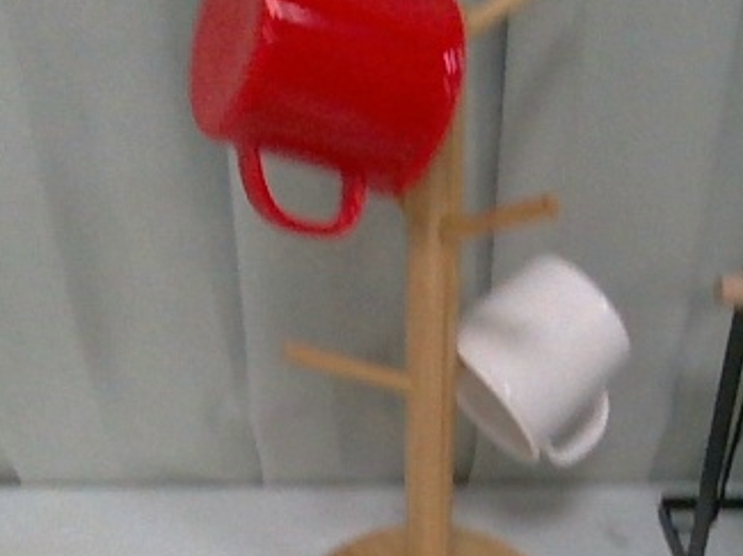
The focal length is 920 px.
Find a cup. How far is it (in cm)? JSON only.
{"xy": [325, 60], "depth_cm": 26.5}
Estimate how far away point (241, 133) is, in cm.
27.9
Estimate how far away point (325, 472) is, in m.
0.539
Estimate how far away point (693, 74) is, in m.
0.392
